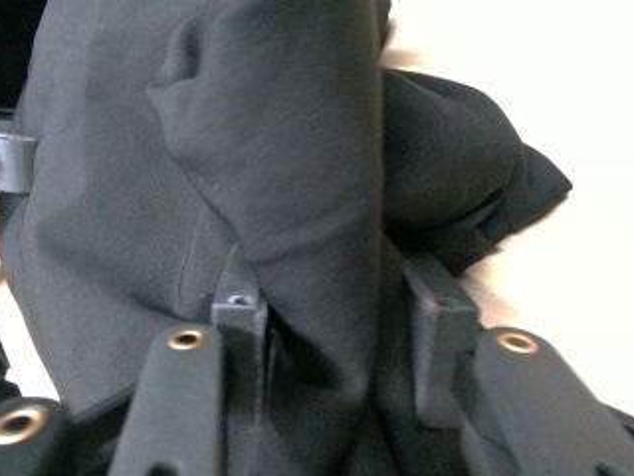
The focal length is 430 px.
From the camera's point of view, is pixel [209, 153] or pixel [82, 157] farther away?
Pixel [82, 157]
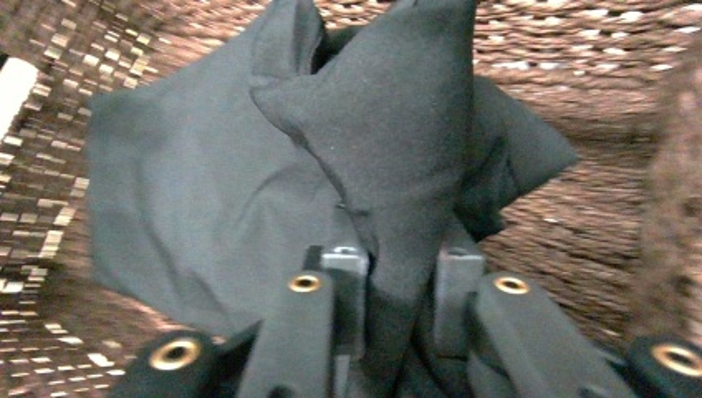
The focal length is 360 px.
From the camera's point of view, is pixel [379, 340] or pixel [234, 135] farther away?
Pixel [234, 135]
